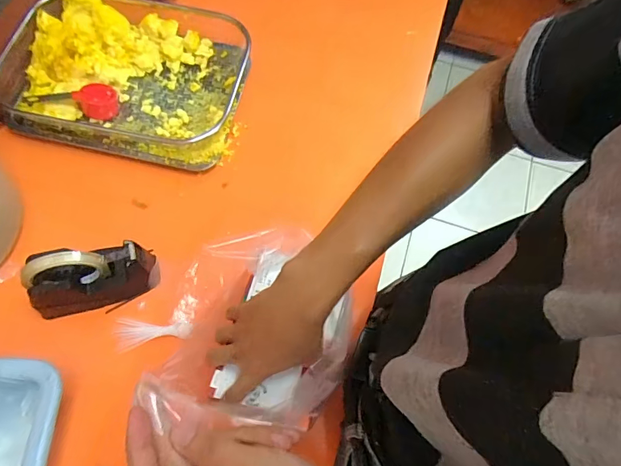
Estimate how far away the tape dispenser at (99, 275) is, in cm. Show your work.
Opposite edges: (25, 289), (158, 261)
Actual size ≈ 17.6 cm
Apparent size = sqrt((158 - 25)^2 + (289 - 261)^2) = 136 px
Focal length ≈ 410 px
Depth = focal length * actual size / apparent size = 410 * 17.6 / 136 = 53.1 cm
